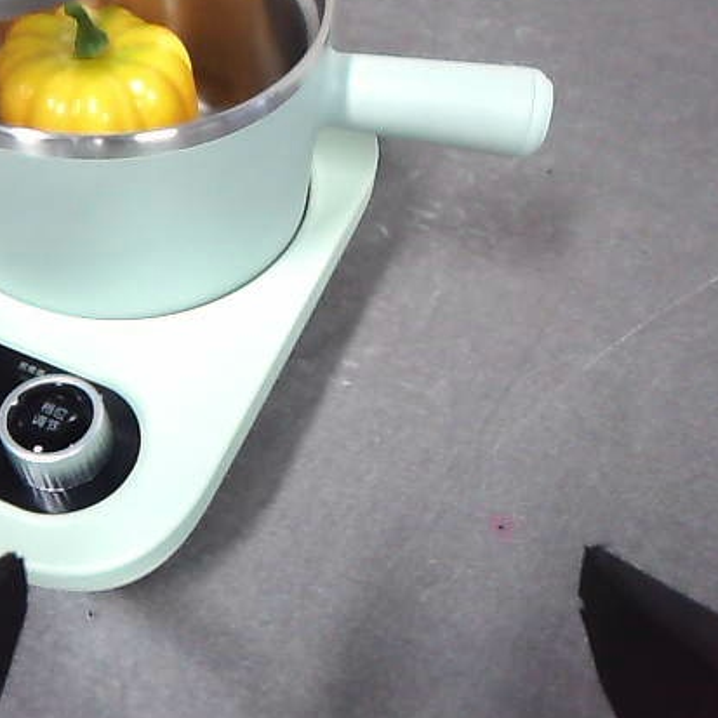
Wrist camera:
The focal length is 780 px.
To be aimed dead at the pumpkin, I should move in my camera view up.
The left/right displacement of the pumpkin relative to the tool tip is 7.7 cm left.
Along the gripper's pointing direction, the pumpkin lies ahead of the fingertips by 20.7 cm.
